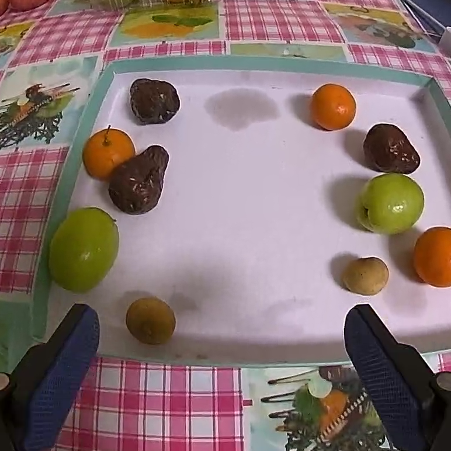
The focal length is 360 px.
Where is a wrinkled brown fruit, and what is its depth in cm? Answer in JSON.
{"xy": [134, 187], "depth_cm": 21.0}
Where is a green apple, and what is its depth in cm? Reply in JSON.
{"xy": [391, 203], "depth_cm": 19.7}
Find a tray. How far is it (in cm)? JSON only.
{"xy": [248, 239], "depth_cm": 22.2}
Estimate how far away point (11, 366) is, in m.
0.182
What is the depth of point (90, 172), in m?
0.231
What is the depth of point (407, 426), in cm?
6.3
